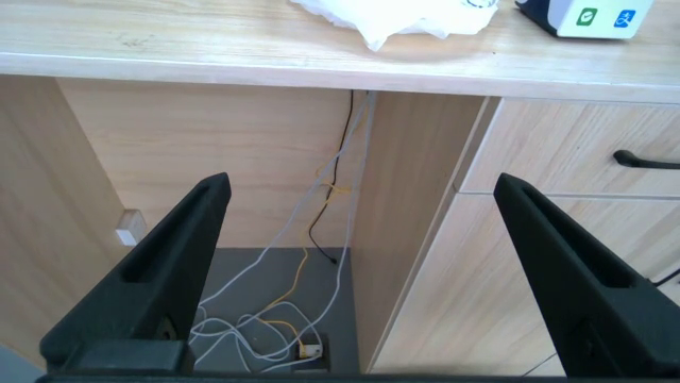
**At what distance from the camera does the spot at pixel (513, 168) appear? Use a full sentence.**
The spot at pixel (513, 168) sits 41.9 cm from the camera.

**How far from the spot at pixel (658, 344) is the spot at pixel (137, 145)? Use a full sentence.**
The vector from the spot at pixel (137, 145) to the spot at pixel (658, 344) has a length of 101.9 cm.

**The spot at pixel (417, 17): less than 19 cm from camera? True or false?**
false

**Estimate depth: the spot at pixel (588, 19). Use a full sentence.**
The camera's distance to the spot at pixel (588, 19) comes out to 36.5 cm.

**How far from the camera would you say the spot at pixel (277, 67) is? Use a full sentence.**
The spot at pixel (277, 67) lies at roughly 32.3 cm from the camera.

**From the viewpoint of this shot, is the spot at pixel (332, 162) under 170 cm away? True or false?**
true

